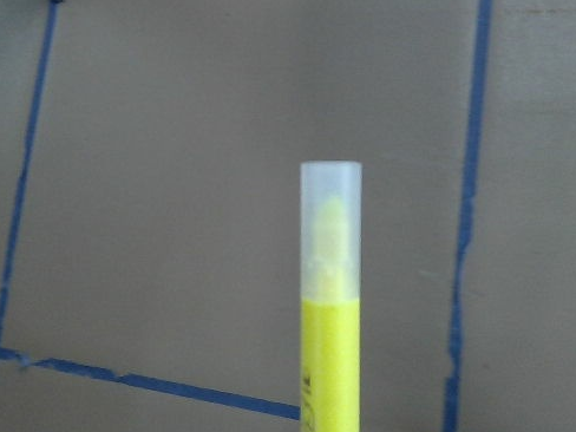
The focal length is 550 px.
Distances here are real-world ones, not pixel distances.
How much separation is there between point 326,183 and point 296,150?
33.6cm

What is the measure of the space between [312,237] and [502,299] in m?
0.311

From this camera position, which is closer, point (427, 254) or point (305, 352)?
point (305, 352)

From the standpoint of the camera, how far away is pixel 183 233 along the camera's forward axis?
463 mm

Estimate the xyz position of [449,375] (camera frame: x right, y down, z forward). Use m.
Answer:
(0.115, 0.115, 0.393)

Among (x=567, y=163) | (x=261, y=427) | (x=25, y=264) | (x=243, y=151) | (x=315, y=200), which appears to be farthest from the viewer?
(x=25, y=264)

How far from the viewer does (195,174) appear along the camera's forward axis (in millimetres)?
469

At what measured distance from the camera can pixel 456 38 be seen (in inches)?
16.86

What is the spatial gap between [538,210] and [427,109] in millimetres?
111

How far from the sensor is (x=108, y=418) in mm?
455

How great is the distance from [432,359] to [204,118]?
0.270 meters

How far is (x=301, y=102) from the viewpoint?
45.3 centimetres

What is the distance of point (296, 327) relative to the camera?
1.399ft

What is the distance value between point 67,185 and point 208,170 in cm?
13.9

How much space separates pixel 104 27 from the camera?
1.692 feet

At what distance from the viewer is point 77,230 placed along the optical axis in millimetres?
491

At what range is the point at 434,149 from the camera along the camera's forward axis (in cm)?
42.0

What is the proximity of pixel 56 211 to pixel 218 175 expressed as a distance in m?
0.162

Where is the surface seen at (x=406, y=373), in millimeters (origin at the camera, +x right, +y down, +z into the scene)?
(87, 115, 400)

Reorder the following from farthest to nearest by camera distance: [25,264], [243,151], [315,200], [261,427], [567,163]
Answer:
[25,264]
[243,151]
[261,427]
[567,163]
[315,200]

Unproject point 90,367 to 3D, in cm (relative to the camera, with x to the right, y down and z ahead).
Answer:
(-17.0, 13.0, 46.7)

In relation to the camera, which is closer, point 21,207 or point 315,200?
point 315,200

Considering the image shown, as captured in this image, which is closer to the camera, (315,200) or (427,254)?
(315,200)
